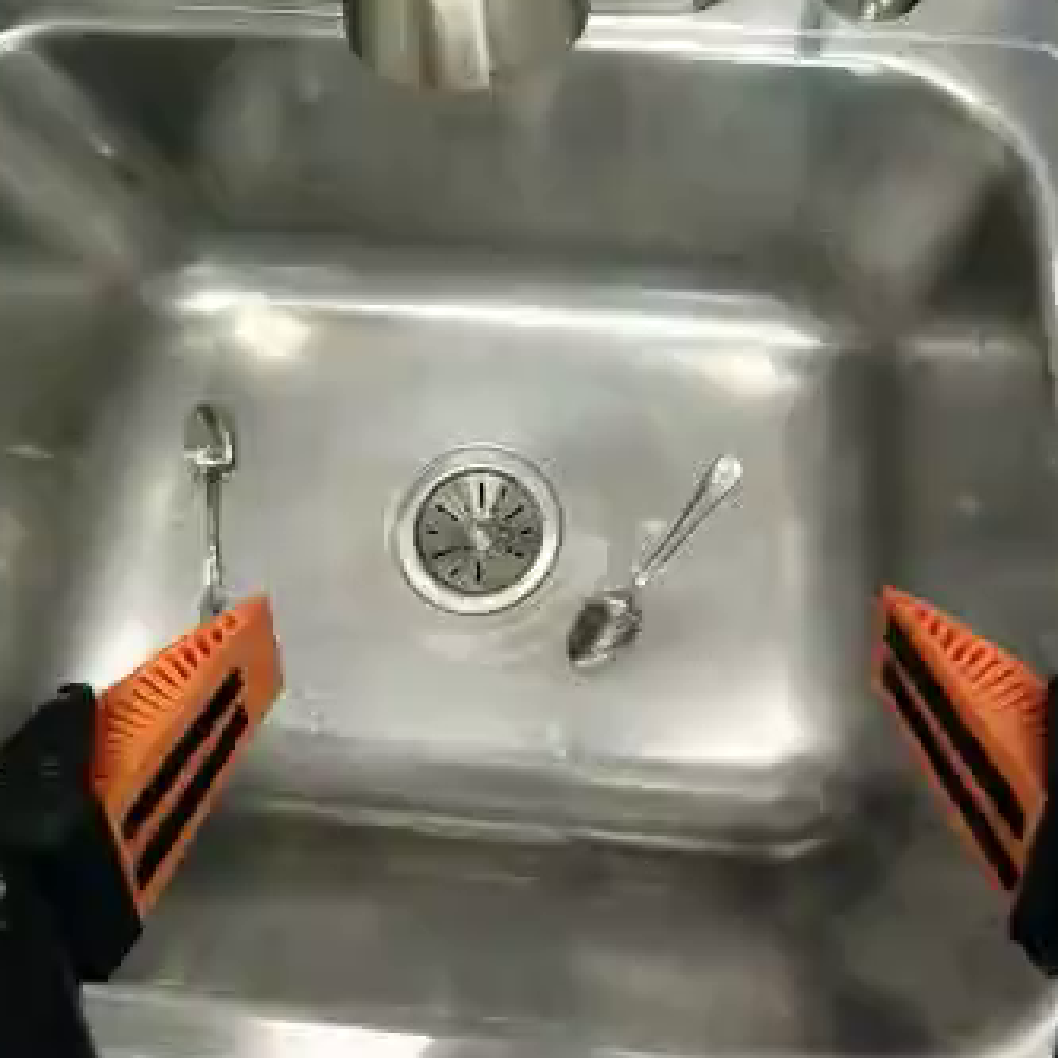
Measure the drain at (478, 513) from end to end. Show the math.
Real size ~ 11.0 cm
Endpoints: (478, 449), (478, 614)
Apparent size = 614 - 449 = 165 px
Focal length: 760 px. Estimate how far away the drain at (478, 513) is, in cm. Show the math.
Distance from the camera = focal length * real size / apparent size = 760 * 11.0 / 165 = 50.7 cm
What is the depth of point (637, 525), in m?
0.508
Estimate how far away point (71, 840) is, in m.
0.111
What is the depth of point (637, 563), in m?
0.502
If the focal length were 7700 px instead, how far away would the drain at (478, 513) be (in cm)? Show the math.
Distance from the camera = focal length * real size / apparent size = 7700 * 11.0 / 165 = 513.3 cm
